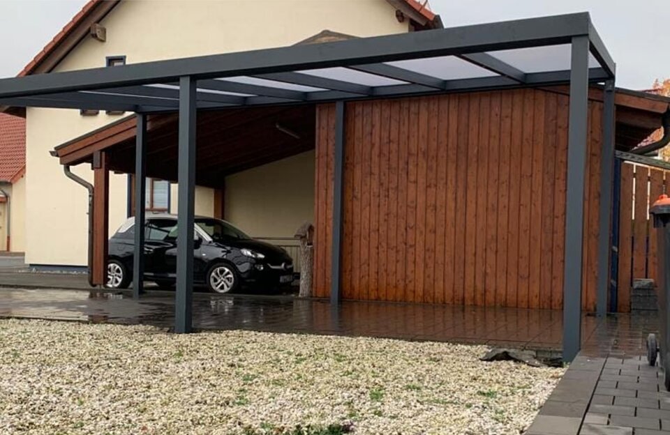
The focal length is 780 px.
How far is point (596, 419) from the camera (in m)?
4.586
